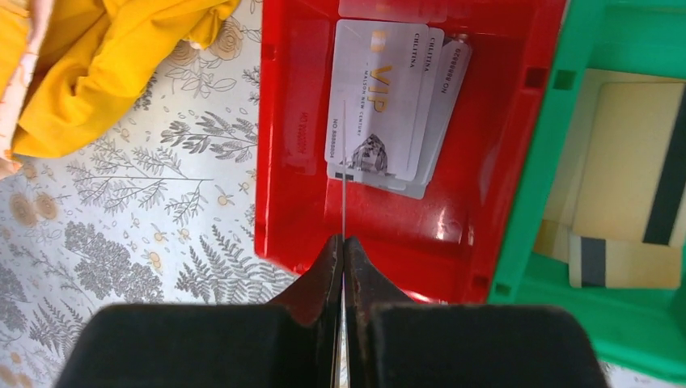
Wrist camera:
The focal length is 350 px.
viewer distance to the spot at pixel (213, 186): 29 centimetres.
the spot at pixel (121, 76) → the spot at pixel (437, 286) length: 24 centimetres.
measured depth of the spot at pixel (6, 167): 32 centimetres.
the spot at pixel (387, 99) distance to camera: 21 centimetres.
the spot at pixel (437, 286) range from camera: 21 centimetres.
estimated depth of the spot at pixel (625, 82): 18 centimetres.
